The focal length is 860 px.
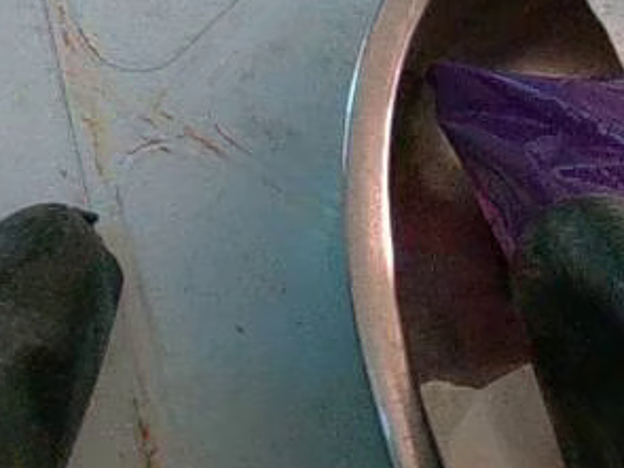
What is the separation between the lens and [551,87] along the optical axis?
14.6 centimetres

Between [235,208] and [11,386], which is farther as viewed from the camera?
[235,208]

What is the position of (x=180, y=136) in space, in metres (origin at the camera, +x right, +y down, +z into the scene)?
(-0.019, -0.014, 0.123)

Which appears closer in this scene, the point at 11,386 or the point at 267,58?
the point at 11,386

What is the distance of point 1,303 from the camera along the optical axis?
0.243ft

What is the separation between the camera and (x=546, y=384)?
0.297 ft

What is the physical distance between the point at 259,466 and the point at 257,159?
45 mm

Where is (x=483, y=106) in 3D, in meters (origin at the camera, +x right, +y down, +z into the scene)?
(0.029, -0.022, 0.150)

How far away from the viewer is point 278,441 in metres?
0.11

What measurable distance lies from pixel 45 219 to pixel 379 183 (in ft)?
0.12

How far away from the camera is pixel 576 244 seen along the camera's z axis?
3.44 inches

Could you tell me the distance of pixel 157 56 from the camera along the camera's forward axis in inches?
5.04

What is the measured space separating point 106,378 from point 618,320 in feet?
0.19

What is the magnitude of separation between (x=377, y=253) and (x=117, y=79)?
54mm

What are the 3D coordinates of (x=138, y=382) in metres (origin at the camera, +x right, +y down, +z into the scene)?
(-0.021, 0.018, 0.104)

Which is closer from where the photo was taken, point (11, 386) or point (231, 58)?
point (11, 386)

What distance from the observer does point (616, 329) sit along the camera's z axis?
0.254ft

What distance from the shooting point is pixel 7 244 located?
8.4cm

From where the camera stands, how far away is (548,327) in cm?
8.8

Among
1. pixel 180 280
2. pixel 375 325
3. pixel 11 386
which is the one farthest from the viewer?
pixel 180 280

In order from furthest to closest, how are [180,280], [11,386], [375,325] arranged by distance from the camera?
[180,280] → [375,325] → [11,386]

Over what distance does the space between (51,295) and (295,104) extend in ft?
0.21

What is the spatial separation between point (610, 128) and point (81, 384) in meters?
0.08
